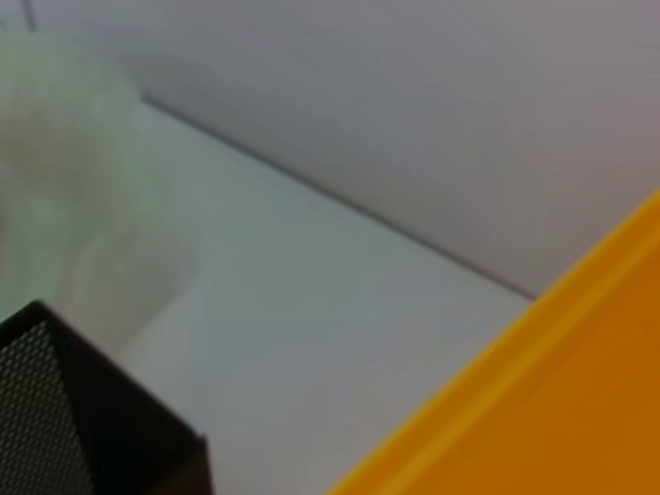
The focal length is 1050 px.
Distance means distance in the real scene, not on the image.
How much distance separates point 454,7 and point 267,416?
0.546ft

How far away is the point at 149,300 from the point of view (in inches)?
17.21

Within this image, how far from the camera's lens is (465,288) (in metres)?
0.444

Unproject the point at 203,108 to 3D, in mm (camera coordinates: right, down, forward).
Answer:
(-61, -67, 505)

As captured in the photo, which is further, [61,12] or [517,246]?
[61,12]

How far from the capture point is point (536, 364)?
0.271m

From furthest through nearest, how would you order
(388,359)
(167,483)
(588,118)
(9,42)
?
(9,42), (388,359), (588,118), (167,483)

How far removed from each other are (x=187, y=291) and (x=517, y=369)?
204 mm

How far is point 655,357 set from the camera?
13.21 inches

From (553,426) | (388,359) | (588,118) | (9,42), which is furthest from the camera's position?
(9,42)

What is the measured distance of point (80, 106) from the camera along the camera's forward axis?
46.4cm

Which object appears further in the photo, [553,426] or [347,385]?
[347,385]

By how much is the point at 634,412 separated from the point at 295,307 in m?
0.146

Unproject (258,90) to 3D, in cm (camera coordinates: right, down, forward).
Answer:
(-3.2, -7.0, 47.2)

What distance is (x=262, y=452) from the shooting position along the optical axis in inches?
15.21

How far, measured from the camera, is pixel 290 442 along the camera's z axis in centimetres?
39.0

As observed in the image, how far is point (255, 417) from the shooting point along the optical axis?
0.397m

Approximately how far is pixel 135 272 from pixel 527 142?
6.74 inches

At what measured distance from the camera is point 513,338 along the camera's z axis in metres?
0.270

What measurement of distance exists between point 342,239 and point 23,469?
186mm

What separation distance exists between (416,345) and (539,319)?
5.83 inches

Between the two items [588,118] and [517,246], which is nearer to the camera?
[588,118]

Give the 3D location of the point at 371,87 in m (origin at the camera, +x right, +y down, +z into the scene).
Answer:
(0.017, -0.065, 0.427)
